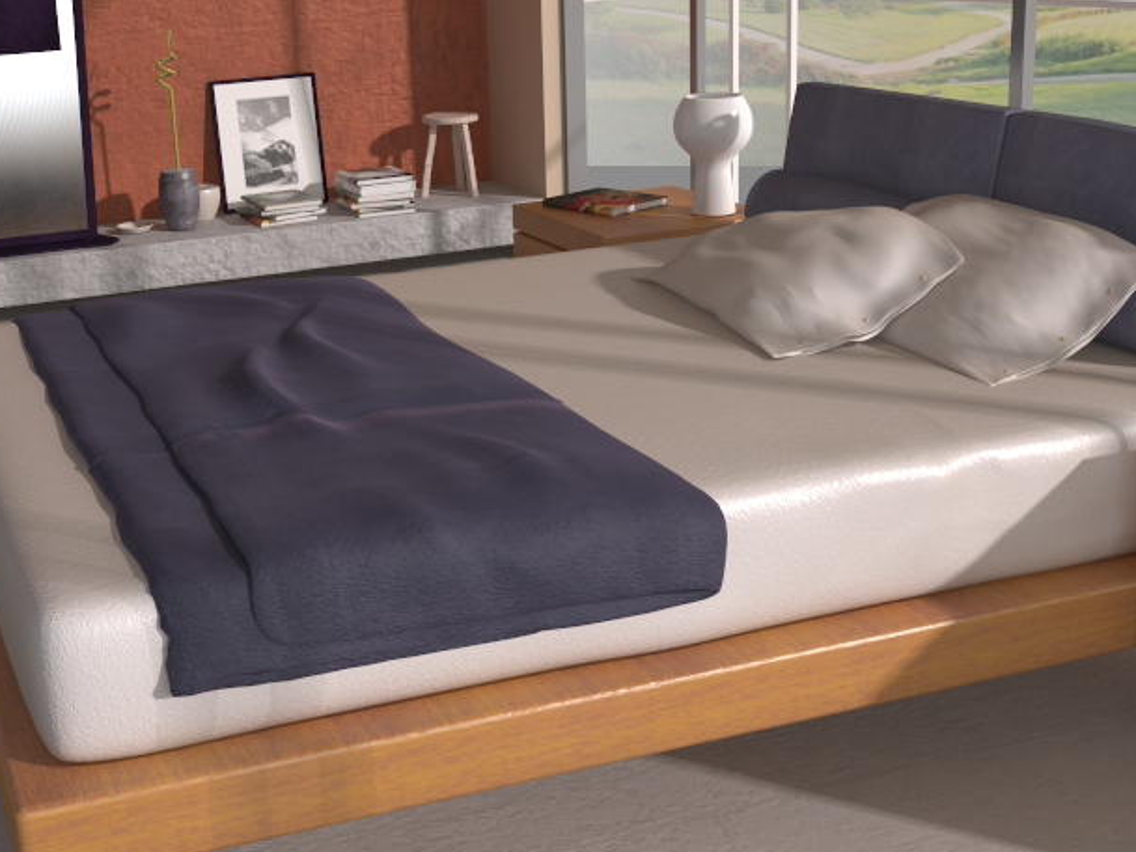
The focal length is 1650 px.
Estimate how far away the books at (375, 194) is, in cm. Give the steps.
Edge pixels: (336, 189), (415, 189)
True size ~ 33.0 cm
Size in pixels = 415 - 336 = 79 px
Depth = focal length * true size / size in pixels = 1650 * 33.0 / 79 = 689.2 cm
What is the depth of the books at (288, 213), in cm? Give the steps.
Edge pixels: (245, 217), (325, 209)
True size ~ 33.0 cm
Size in pixels = sqrt((325 - 245)**2 + (217 - 209)**2) = 80 px
Depth = focal length * true size / size in pixels = 1650 * 33.0 / 80 = 680.6 cm
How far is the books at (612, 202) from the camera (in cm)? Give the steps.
Edge pixels: (546, 198), (665, 206)
True size ~ 36.1 cm
Size in pixels = sqrt((665 - 546)**2 + (206 - 198)**2) = 119 px
Depth = focal length * true size / size in pixels = 1650 * 36.1 / 119 = 500.5 cm
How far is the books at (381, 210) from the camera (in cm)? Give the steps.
Edge pixels: (338, 206), (415, 205)
True size ~ 32.0 cm
Size in pixels = sqrt((415 - 338)**2 + (206 - 205)**2) = 77 px
Depth = focal length * true size / size in pixels = 1650 * 32.0 / 77 = 685.7 cm
